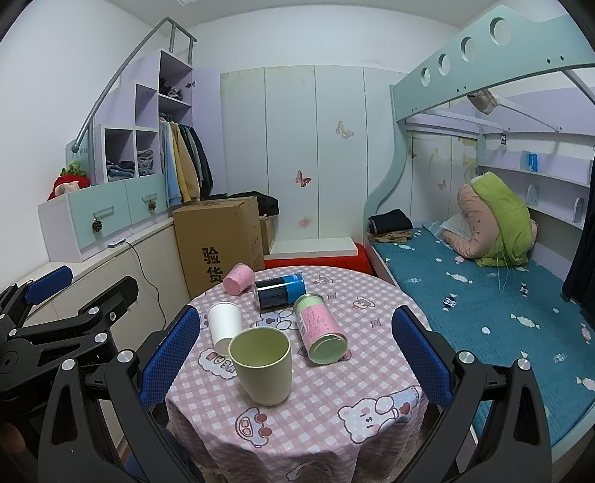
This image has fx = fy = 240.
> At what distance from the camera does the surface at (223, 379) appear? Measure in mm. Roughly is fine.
332 mm
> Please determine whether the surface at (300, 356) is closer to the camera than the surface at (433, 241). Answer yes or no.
yes
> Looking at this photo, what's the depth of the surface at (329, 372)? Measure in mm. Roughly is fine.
342 mm
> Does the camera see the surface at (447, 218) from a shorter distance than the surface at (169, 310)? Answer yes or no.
no
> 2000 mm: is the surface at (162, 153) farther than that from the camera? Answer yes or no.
no
